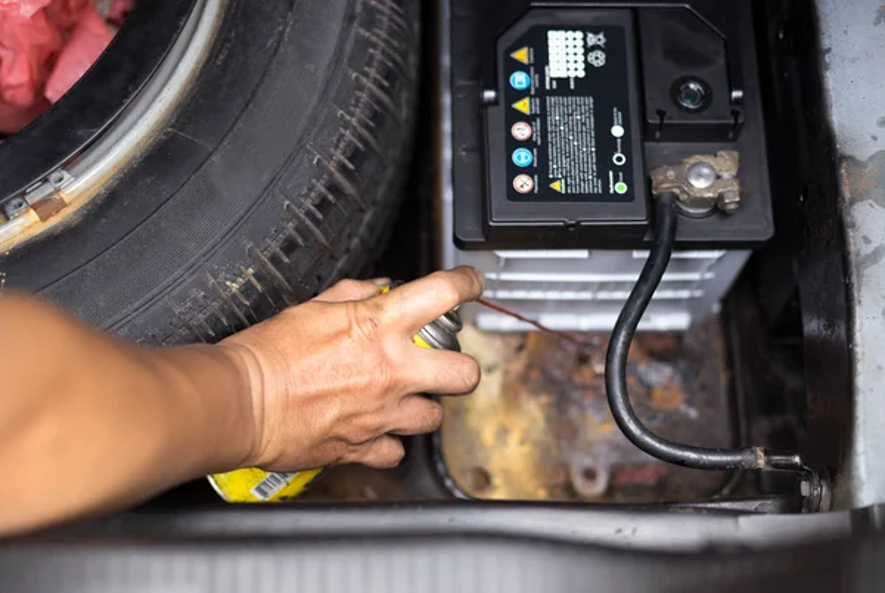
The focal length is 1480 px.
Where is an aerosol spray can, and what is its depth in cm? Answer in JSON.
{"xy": [303, 480], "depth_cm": 88.2}
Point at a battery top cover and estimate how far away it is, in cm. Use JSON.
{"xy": [568, 124], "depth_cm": 86.2}
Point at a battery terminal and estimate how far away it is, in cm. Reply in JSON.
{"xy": [702, 183], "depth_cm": 85.1}
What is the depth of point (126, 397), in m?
0.657
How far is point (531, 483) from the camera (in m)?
1.015
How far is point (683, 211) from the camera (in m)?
0.859
